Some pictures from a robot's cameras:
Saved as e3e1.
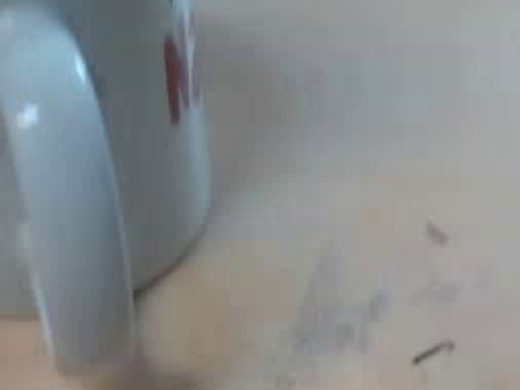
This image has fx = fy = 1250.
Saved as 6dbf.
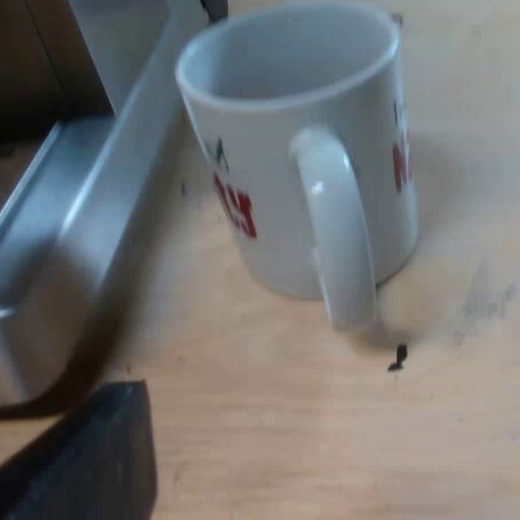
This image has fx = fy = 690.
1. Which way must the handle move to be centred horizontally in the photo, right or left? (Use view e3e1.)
Right.
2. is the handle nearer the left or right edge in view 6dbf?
Right.
